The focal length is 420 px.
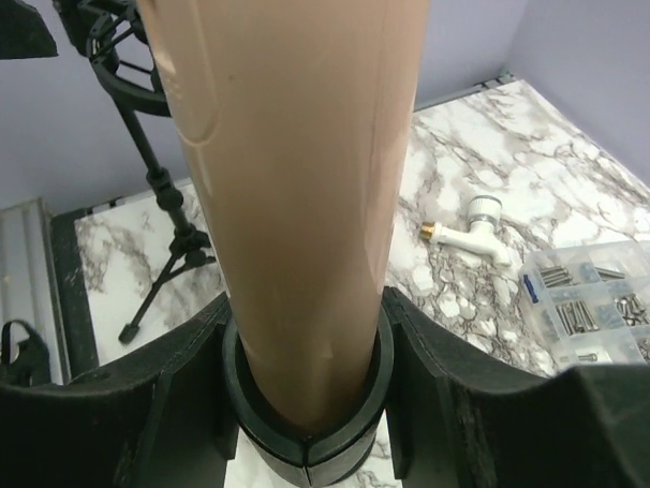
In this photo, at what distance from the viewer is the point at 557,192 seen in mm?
554

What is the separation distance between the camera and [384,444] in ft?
1.27

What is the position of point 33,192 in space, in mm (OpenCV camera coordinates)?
(-364, -64, 526)

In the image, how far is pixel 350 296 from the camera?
0.08 meters

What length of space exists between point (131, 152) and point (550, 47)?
2.062ft

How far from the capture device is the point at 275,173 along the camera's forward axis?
60mm

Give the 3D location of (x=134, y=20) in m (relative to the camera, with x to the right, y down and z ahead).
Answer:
(-0.095, -0.112, 0.210)

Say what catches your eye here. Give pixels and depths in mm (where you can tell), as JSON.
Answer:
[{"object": "white tap fitting", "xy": [473, 230], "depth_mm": 494}, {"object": "black ring", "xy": [308, 454]}]

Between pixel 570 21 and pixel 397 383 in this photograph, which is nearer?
pixel 397 383

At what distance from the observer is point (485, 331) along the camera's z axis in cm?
44.8

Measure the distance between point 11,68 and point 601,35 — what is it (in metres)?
0.70

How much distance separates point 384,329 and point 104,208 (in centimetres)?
53.3

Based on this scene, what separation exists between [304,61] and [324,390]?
7.5 cm

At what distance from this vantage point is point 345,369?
0.323 feet

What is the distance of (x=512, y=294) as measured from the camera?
47.2 cm

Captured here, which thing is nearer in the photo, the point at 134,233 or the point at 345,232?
the point at 345,232

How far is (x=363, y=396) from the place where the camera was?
11.1cm
